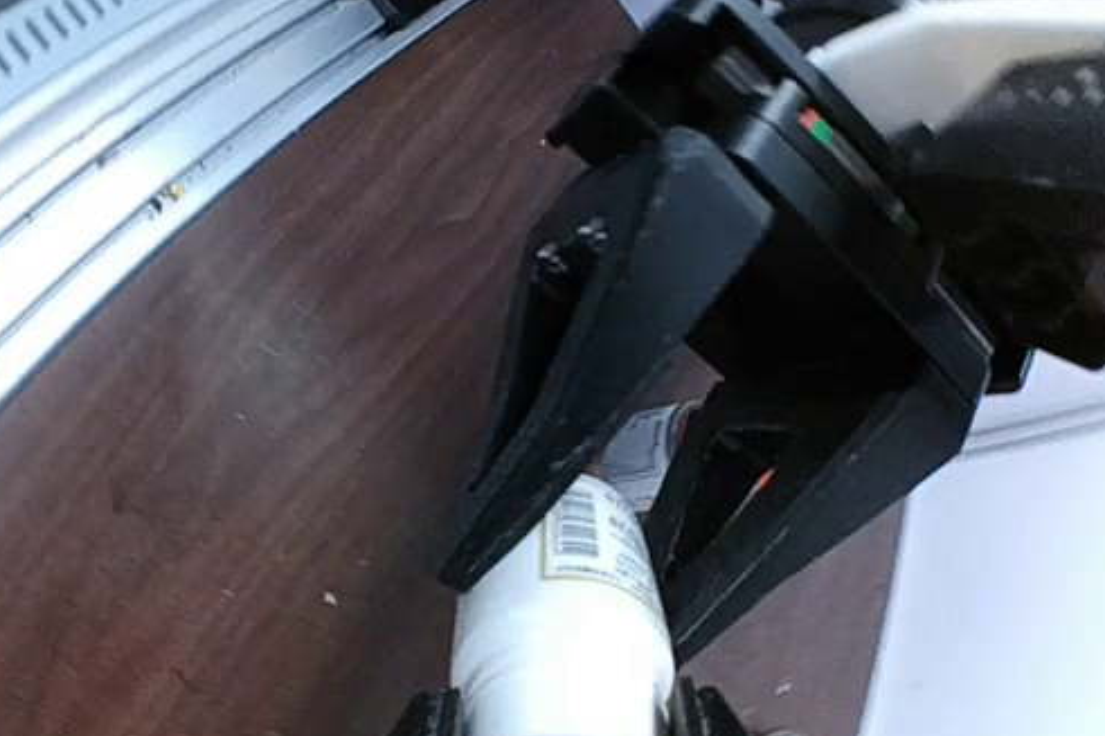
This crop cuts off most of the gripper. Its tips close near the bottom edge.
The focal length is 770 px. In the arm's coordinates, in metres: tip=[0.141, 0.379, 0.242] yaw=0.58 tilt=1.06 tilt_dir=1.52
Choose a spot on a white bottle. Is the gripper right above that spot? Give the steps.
White bottle: pixel (561, 669)
Where the gripper would land: (568, 722)
Error right in the picture: about -0.004 m
Error up in the picture: about 0.008 m
Picture right, in the arm's axes = (cos(yaw), sin(yaw)) = (cos(0.58), sin(0.58)) = (0.836, 0.548)
Picture up, in the arm's axes = (-sin(yaw), cos(yaw)) = (-0.548, 0.836)
Move = error right * picture right + error up * picture up = -0.004 * (0.836, 0.548) + 0.008 * (-0.548, 0.836) = (-0.008, 0.004) m
Target = tip + move = (0.141, 0.379) + (-0.008, 0.004) = (0.133, 0.383) m
Distance to move = sqrt((-0.008)^2 + 0.004^2) = 0.009 m
Lined up (within 0.02 m)? 0.009 < 0.02, so yes
